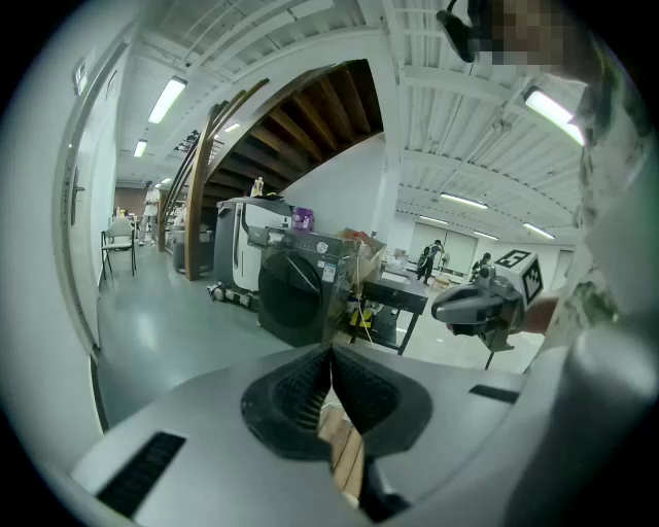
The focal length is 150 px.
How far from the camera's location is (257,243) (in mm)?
944

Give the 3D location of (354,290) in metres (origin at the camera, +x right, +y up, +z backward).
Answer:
(0.250, -0.246, -1.421)

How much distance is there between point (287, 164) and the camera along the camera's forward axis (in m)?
2.214

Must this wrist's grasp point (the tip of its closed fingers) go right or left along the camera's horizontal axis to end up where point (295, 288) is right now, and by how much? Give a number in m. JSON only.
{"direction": "left", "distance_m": 0.222}

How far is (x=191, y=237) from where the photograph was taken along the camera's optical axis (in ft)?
5.432

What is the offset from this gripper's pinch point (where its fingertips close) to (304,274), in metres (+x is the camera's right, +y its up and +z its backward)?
(-0.151, -0.006, -0.818)

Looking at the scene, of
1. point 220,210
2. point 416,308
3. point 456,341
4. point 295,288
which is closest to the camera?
point 295,288

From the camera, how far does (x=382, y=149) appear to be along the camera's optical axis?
6.645 ft

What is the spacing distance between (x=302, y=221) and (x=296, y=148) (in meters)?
1.570

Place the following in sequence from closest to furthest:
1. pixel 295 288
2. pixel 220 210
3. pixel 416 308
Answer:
pixel 295 288 → pixel 416 308 → pixel 220 210

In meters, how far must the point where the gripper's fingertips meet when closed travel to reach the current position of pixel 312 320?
0.959

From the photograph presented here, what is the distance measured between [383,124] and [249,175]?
6.649 ft

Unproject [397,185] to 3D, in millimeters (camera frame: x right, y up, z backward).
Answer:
(1437, 1620, -2822)

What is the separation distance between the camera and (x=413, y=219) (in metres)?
4.719

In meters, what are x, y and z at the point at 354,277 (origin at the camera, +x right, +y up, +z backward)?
(0.245, -0.119, -1.401)

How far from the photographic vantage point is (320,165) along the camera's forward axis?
2373 millimetres

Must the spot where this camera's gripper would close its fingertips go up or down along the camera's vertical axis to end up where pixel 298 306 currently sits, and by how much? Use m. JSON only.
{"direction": "down", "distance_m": 0.228}

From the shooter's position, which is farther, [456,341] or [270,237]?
[456,341]

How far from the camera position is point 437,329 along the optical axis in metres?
2.076

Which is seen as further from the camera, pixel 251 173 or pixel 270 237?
pixel 251 173

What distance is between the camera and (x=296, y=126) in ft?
5.016

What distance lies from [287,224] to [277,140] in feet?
4.014

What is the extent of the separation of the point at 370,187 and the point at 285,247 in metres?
1.840

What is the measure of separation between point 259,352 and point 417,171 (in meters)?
4.488

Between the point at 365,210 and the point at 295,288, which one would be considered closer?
the point at 295,288

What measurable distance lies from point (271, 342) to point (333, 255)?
88.7 cm

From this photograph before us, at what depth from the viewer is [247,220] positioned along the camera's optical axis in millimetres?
1301
